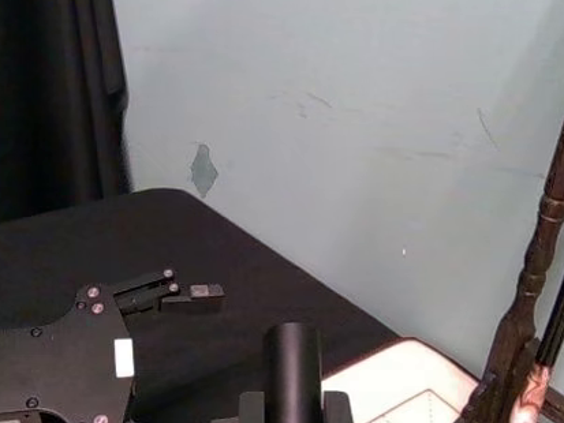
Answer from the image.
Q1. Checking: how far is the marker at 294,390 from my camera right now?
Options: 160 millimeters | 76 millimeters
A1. 160 millimeters

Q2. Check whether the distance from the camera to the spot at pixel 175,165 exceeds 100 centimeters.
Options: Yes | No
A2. No

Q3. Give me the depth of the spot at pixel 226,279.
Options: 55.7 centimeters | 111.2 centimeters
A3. 55.7 centimeters

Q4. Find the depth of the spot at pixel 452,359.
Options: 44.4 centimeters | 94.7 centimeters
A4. 44.4 centimeters

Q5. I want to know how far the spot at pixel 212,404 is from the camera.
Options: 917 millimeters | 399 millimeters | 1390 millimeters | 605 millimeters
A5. 399 millimeters

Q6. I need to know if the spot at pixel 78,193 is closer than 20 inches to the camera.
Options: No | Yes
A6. No

